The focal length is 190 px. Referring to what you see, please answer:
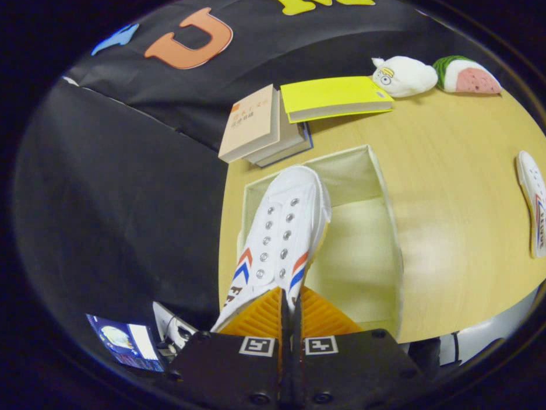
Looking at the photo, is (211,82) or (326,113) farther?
(211,82)

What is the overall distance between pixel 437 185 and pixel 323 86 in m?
0.382

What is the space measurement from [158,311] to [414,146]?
1125 millimetres

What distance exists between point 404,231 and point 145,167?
881 mm

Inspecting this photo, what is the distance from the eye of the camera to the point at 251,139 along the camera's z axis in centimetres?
38.1

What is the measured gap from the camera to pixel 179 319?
0.536 m

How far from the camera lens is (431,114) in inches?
10.52

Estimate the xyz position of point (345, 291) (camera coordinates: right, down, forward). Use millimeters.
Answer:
(137, 193, 308)

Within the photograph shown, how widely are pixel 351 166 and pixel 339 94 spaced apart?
28.1 centimetres

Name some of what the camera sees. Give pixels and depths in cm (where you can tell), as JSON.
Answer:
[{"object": "small screen", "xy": [126, 342]}, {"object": "wooden table", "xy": [455, 170]}, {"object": "yellow book", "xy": [335, 97], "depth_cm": 34.4}, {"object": "white plush toy", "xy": [404, 76]}, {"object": "watermelon plush", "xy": [466, 76]}, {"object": "open beige fabric storage box", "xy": [388, 228]}]

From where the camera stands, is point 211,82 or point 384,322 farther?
point 211,82

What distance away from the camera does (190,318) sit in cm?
71.8

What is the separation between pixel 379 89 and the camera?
1.087 ft

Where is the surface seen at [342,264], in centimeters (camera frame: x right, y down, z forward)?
(13.5, 13.4, 33.3)

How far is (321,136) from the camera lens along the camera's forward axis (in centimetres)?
44.8

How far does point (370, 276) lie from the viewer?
0.940ft

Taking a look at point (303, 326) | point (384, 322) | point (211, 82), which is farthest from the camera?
point (211, 82)

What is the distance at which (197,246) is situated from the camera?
80.8 cm
